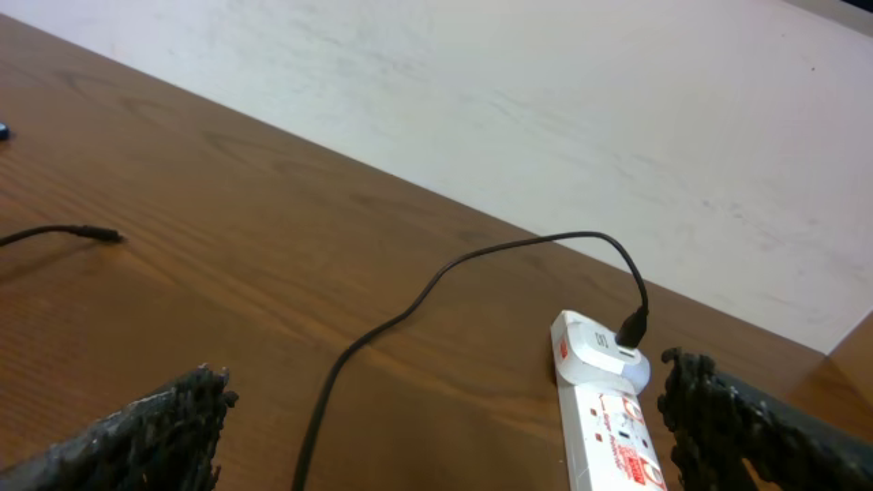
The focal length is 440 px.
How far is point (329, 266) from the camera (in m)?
0.400
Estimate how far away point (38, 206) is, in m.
0.344
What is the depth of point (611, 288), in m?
0.545
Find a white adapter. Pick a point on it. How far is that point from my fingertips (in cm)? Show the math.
Where the fingertips would meet: pixel (431, 405), depth ≈ 9.5 cm
White adapter: pixel (604, 370), depth ≈ 33.6 cm
Forward = object depth − fingertip depth = 33.6 − 9.5 = 24.1 cm
Right of the fingertips ≈ 13.1 cm
Down from the fingertips ≈ 6.2 cm
Straight-line distance = √(forward² + right² + down²) = √(24.1² + 13.1² + 6.2²) = 28.1 cm
